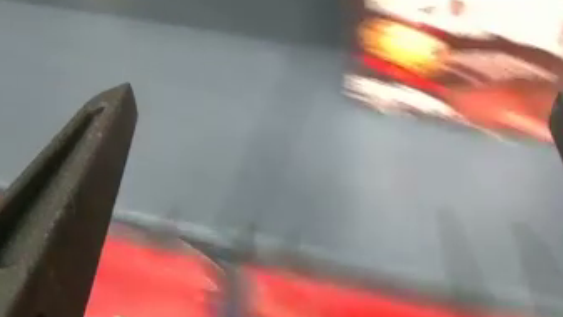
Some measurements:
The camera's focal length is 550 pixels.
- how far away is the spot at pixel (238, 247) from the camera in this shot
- The distance between the camera and the spot at pixel (238, 247) comes out to 20 centimeters.
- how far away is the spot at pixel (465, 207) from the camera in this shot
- The distance between the camera and the spot at pixel (465, 207) comes out to 20 centimeters.
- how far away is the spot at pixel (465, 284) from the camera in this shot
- The distance between the camera and the spot at pixel (465, 284) comes out to 18 centimeters.
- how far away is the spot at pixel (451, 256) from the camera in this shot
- The distance between the camera and the spot at pixel (451, 256) comes out to 19 centimeters.
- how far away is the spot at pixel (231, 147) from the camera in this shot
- The distance between the camera and the spot at pixel (231, 147) comes out to 22 centimeters.
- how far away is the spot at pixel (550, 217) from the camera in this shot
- The distance between the camera and the spot at pixel (550, 217) comes out to 19 centimeters.
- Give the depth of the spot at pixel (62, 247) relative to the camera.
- The range from the camera to the spot at pixel (62, 247) is 9 centimeters.
